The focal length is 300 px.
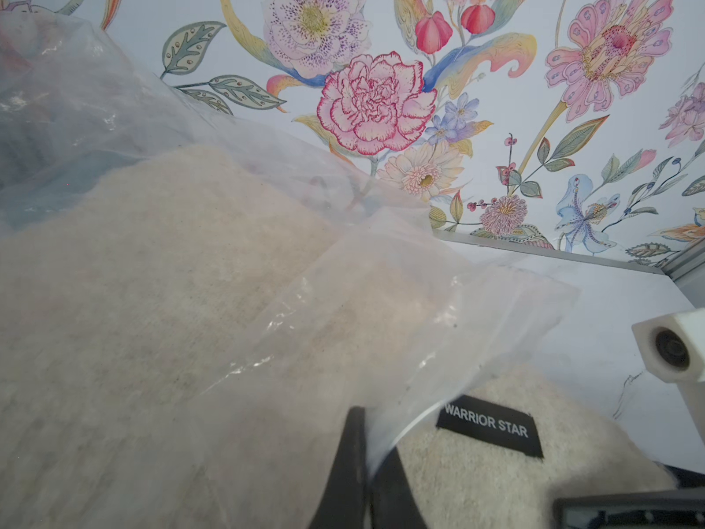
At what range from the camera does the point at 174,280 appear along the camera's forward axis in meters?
0.158

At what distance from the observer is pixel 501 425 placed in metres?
0.145

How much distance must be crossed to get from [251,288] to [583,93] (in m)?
0.494

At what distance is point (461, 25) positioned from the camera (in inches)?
13.05

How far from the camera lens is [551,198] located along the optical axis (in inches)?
20.27

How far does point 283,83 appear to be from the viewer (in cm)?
37.4

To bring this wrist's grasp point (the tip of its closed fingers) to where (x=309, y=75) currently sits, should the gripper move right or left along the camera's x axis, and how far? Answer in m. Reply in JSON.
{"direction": "left", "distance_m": 0.058}

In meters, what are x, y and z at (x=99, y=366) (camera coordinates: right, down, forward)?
(-0.101, 0.039, 0.127)

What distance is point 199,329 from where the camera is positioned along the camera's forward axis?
0.147 m

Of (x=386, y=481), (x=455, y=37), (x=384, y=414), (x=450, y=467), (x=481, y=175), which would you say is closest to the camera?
(x=386, y=481)

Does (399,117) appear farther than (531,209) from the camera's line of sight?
No

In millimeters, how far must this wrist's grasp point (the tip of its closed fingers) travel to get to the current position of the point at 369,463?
23

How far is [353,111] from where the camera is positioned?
40.0 centimetres

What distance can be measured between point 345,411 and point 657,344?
0.557 feet

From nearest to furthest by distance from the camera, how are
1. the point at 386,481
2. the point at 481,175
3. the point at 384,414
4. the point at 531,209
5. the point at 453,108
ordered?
the point at 386,481 → the point at 384,414 → the point at 453,108 → the point at 481,175 → the point at 531,209

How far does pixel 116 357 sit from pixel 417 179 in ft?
1.426

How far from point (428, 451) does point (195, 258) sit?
15.2 centimetres

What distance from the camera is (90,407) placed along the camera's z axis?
118 mm

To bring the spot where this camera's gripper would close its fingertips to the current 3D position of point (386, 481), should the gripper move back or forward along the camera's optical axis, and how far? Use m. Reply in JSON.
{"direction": "back", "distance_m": 0.029}

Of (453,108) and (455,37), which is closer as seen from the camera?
(455,37)

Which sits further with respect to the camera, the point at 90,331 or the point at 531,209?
the point at 531,209

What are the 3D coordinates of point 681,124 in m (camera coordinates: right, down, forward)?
(0.500, -0.199, 0.413)

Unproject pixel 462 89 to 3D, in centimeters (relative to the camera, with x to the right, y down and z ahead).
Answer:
(14.8, -21.8, 38.1)

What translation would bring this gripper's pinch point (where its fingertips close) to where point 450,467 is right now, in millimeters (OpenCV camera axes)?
(38, 37, 36)

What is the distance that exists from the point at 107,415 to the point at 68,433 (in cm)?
1.1

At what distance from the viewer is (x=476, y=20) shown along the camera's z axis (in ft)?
1.075

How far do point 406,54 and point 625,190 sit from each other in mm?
468
